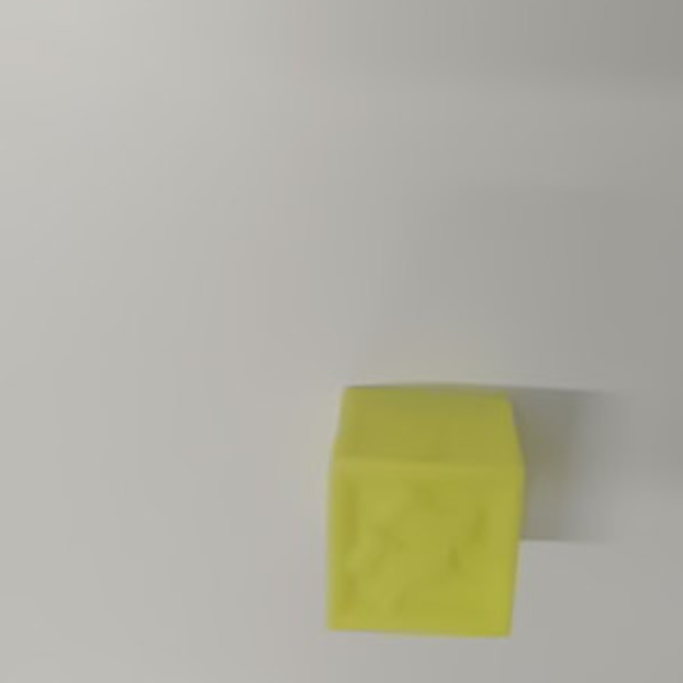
The small yellow cube is roughly 53 mm across.
Judging from the image, the small yellow cube is about 76 mm long.
